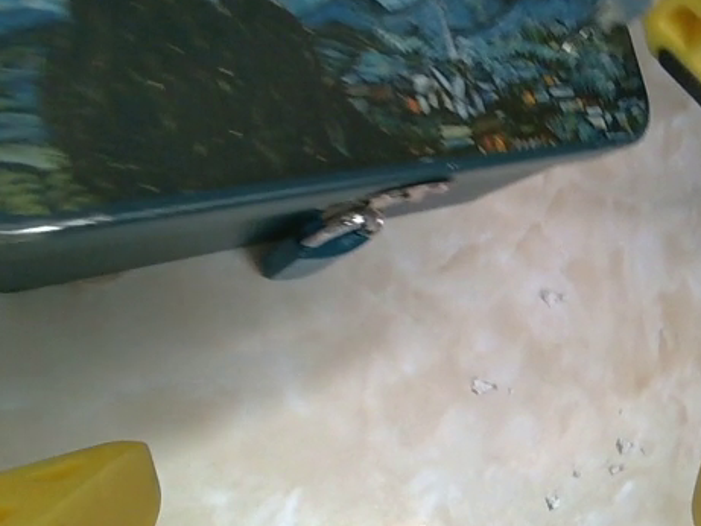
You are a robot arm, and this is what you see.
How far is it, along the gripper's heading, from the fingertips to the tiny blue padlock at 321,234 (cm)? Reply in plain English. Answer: The along-axis distance from the fingertips to the tiny blue padlock at 321,234 works out to 6.7 cm.
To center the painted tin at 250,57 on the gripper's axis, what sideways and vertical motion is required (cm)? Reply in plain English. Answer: Aligning the claw with the painted tin at 250,57 in the gripper's frame takes 3.1 cm to the left and 5.8 cm up.
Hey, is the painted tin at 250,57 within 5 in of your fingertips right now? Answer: yep
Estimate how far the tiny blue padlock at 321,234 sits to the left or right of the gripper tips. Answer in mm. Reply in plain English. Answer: Seen from the wrist camera, the tiny blue padlock at 321,234 is offset from the fingertips by 26 mm to the left.
